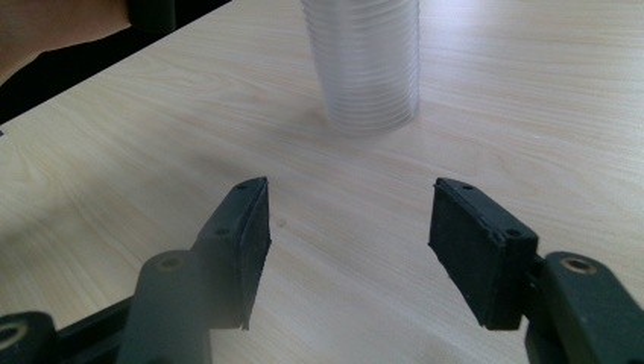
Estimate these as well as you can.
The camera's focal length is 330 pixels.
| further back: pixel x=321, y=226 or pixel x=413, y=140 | Pixel x=413, y=140 |
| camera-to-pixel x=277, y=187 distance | 21 cm |
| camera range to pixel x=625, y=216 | 15 cm |
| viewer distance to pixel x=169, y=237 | 20 cm |
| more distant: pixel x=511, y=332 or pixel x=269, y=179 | Pixel x=269, y=179 |
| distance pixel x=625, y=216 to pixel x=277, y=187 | 18 cm |
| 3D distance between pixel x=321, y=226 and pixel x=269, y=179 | 6 cm |
